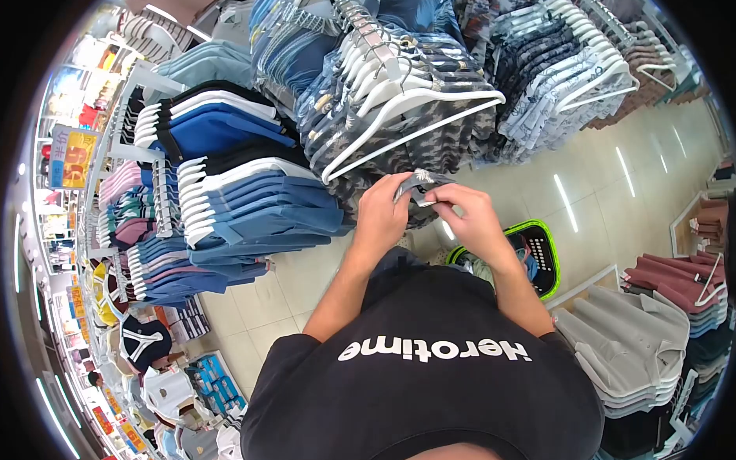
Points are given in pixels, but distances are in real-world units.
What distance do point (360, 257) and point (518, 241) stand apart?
3.571 feet

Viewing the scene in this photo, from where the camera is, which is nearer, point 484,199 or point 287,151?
point 484,199

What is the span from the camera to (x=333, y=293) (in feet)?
1.205

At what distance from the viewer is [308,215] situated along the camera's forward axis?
61.2 cm

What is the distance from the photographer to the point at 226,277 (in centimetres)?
86.7

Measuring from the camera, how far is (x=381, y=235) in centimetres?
33.8

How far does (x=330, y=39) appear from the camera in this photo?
0.353 meters

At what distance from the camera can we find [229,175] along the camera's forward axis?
0.513m

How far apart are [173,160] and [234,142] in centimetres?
18.3

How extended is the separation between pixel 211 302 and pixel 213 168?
220.1cm

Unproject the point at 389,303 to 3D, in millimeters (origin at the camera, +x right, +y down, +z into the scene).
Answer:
(33, 113, 357)

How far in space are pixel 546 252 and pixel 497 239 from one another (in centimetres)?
92.6

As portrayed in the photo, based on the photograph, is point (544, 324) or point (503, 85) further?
point (503, 85)

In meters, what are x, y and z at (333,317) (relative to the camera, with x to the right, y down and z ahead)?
(-0.055, 0.137, 0.358)

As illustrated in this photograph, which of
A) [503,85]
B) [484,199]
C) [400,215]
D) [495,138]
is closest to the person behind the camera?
[484,199]

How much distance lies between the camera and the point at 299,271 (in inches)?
66.57

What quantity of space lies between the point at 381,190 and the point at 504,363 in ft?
0.906

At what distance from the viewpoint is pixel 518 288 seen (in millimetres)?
303

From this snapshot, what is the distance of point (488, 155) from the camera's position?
1233mm

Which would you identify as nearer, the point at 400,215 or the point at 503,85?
the point at 400,215

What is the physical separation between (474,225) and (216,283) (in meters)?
0.983

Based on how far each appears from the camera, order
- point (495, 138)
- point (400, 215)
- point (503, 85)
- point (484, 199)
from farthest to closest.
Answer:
point (495, 138)
point (503, 85)
point (400, 215)
point (484, 199)

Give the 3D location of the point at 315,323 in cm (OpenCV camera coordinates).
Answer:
(-8.8, 15.4, 37.2)
